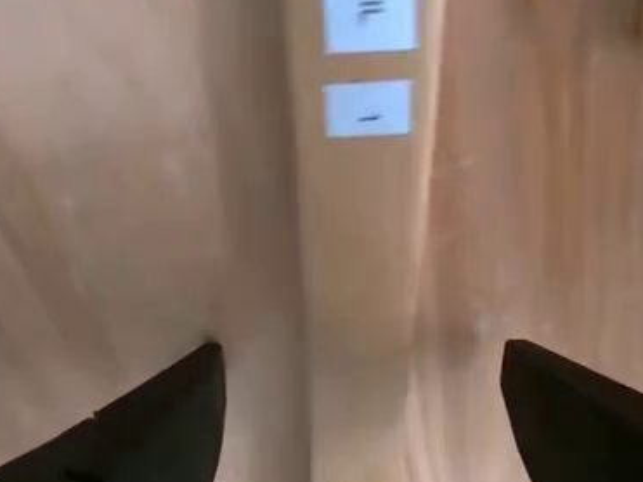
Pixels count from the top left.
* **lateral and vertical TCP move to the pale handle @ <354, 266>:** left by 0 cm / up by 2 cm
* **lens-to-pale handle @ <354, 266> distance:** 10 cm
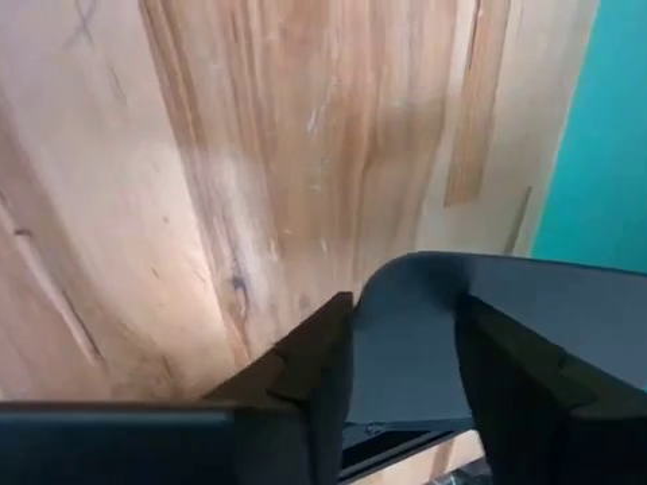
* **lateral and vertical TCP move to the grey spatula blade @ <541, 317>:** right by 3 cm / up by 0 cm
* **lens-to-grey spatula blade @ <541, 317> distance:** 11 cm
